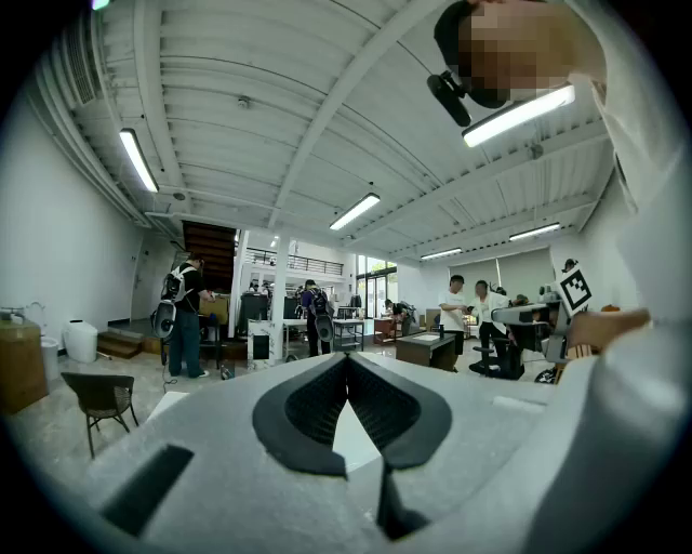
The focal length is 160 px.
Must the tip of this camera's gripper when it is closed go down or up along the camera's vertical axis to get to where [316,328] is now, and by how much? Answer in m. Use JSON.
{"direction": "down", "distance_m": 0.935}

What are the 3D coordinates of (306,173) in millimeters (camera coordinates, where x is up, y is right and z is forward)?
(1320, -507, 1964)

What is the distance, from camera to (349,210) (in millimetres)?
2326

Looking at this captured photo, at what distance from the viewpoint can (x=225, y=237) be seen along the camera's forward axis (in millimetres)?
3172

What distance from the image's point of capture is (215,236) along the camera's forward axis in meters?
3.020

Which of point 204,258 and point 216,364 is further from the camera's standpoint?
point 204,258

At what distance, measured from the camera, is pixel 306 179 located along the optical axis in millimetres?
2065

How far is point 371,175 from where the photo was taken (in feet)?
6.509

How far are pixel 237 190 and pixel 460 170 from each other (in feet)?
10.718

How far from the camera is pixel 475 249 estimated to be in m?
4.278

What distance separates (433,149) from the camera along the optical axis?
4.755 feet

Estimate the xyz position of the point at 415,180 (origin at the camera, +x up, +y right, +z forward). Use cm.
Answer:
(127.2, 98.8, 197.5)

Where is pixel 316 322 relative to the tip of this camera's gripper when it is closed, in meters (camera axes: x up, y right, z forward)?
(-0.797, -0.475, 2.502)

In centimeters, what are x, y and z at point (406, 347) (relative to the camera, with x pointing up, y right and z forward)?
(-91.4, 74.0, 178.1)

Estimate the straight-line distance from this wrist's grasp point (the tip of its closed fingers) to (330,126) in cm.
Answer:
191.3

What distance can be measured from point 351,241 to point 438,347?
280.7 cm

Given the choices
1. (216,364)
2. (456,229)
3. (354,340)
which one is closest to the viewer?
(216,364)

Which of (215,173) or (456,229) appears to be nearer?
(215,173)

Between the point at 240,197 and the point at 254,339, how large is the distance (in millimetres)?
2390

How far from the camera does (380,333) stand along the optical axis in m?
4.497

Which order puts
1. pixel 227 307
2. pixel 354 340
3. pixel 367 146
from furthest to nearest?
1. pixel 354 340
2. pixel 227 307
3. pixel 367 146

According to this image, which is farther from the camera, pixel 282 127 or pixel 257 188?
pixel 257 188

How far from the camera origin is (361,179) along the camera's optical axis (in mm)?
2049

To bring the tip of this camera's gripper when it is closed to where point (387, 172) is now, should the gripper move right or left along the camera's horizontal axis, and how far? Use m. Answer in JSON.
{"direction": "right", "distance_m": 0.558}

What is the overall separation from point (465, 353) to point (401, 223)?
3.346 meters

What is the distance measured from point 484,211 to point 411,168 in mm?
1922

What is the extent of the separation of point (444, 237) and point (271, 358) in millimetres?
4607
